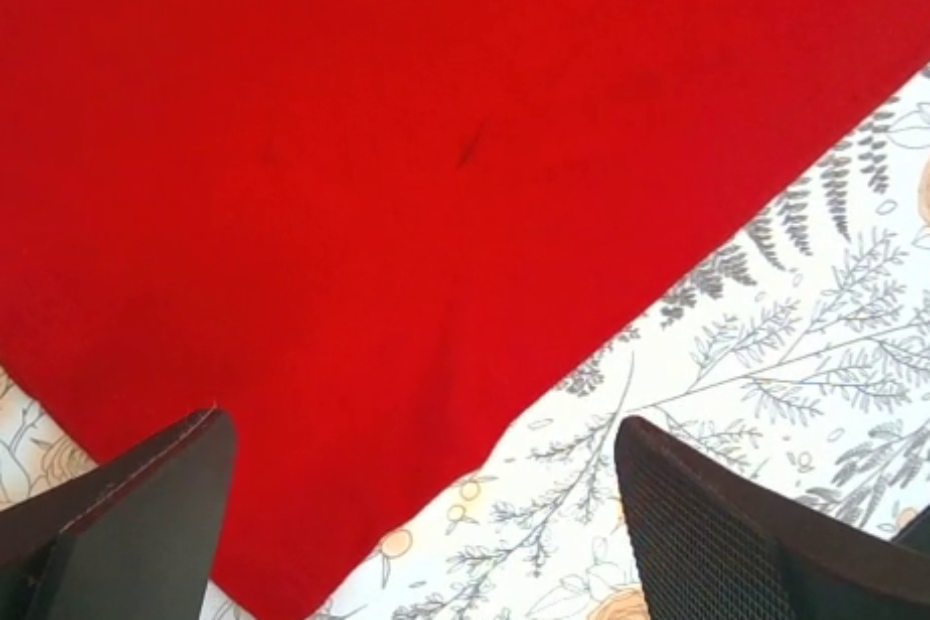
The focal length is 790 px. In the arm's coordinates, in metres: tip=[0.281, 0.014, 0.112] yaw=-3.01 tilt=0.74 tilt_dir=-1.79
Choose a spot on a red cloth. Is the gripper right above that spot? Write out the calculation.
Red cloth: pixel (323, 141)
Where the gripper would land: (325, 333)
Error right in the image ~ 0.001 m
Error up in the image ~ 0.057 m
Image right, in the arm's axes = (cos(yaw), sin(yaw)) = (cos(-3.01), sin(-3.01)) = (-0.991, -0.131)
Image up, in the arm's axes = (-sin(yaw), cos(yaw)) = (0.131, -0.991)
Move = error right * image right + error up * image up = 0.001 * (-0.991, -0.131) + 0.057 * (0.131, -0.991) = (0.006, -0.057) m
New position = tip + move = (0.281, 0.014) + (0.006, -0.057) = (0.287, -0.043) m
Distance to move = sqrt(0.006**2 + (-0.057)**2) = 0.057 m
Lined up (within 0.02 m)? 0.057 >= 0.02, so no
